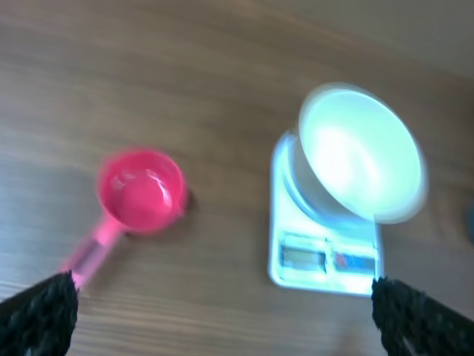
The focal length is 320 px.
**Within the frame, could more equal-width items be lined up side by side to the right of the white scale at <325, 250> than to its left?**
No.

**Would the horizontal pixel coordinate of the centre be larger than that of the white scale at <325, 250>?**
No.

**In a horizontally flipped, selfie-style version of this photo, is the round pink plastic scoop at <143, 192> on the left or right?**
Right.

